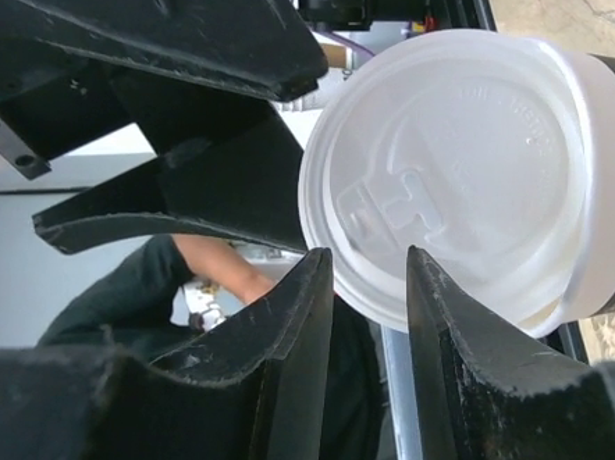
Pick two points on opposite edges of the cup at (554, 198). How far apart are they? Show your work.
True size ≈ 7.1 cm
Endpoints: (547, 332), (562, 49)
Size in pixels = √((562 − 547)² + (332 − 49)²) = 283 px
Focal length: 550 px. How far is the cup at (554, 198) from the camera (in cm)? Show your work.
Distance = focal length × true size / size in pixels = 550 × 7.1 / 283 = 13.8 cm
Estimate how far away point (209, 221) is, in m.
0.190
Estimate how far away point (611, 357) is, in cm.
30.7
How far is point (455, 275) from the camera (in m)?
0.152
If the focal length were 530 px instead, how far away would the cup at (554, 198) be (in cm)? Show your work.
Distance = focal length × true size / size in pixels = 530 × 7.1 / 283 = 13.3 cm
